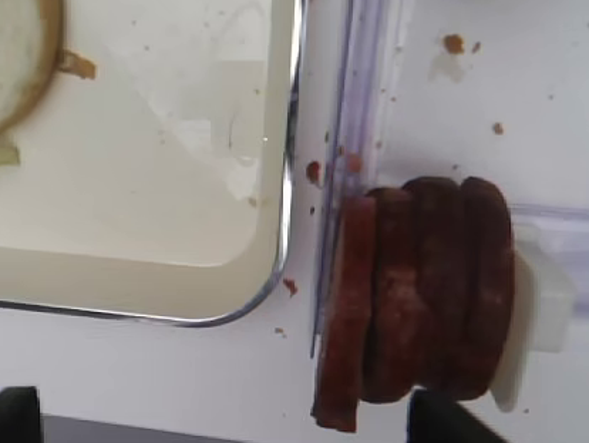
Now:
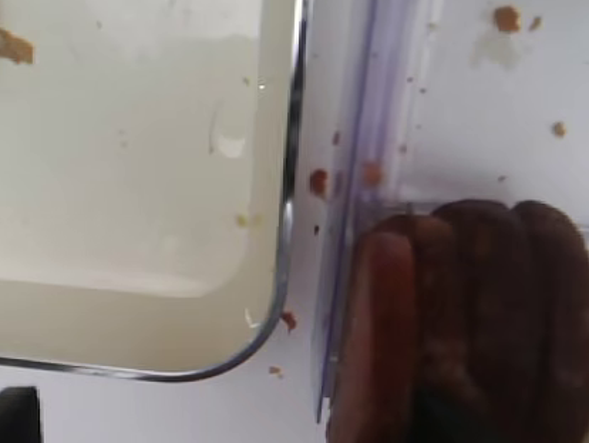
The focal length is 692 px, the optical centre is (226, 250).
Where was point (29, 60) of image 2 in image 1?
[92, 77]
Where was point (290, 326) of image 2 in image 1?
[292, 292]
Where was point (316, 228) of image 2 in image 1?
[312, 209]
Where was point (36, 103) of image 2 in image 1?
[95, 109]
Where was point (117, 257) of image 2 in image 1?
[154, 233]
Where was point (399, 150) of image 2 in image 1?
[375, 145]
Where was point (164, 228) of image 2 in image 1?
[192, 209]
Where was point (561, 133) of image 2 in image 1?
[500, 131]
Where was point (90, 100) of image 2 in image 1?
[137, 106]
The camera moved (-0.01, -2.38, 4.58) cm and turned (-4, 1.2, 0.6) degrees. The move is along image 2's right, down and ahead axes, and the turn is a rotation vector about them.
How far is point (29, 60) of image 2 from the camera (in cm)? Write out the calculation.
Match in image 1: (92, 77)
Lens distortion: small
With the camera's turn undone = (92, 77) rotated by (4, -1.2, -0.6) degrees = (72, 25)
Parallax in x = 72 − 29 = 43 px
Pixels from centre = 72 − 226 = -154 px
Depth = (focal length × move right − pixels from centre × move ahead) ÷ parallax = (692 × (-0.01) − (-154) × 4.58) ÷ 43 = (-6.92 − (-705.32)) ÷ 43 = 698.4 ÷ 43 = 16.2 cm
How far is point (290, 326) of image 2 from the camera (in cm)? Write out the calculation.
Match in image 1: (292, 292)
Lens distortion: small
With the camera's turn undone = (292, 292) rotated by (4, -1.2, -0.6) degrees = (277, 243)
Parallax in y = 243 − 326 = -83 px
Pixels from centre = 243 − 250 = -7 px
Depth = (focal length × move down − pixels from centre × move ahead) ÷ parallax = (692 × (-2.38) − (-7) × 4.58) ÷ (-83) = (-1646.96 − (-32.06)) ÷ (-83) = -1614.9 ÷ (-83) = 19.5 cm
